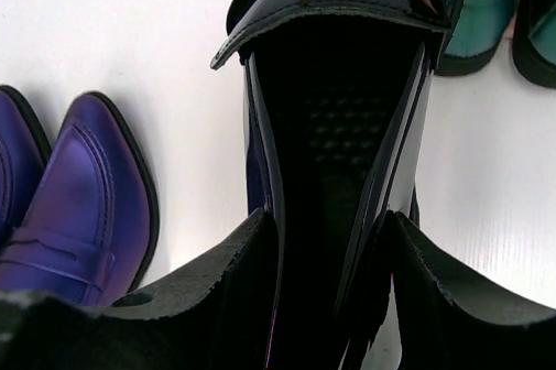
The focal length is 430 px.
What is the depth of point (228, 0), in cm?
43.7
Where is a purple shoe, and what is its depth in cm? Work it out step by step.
Pixel: (84, 245)
Endpoints: (39, 189), (154, 246)
Size in pixels = sqrt((154 - 39)^2 + (246 - 189)^2) = 128 px
Actual size: about 10.9 cm
Distance = focal length * actual size / size in pixels = 430 * 10.9 / 128 = 36.6 cm
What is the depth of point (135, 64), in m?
0.44
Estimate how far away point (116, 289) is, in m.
0.36
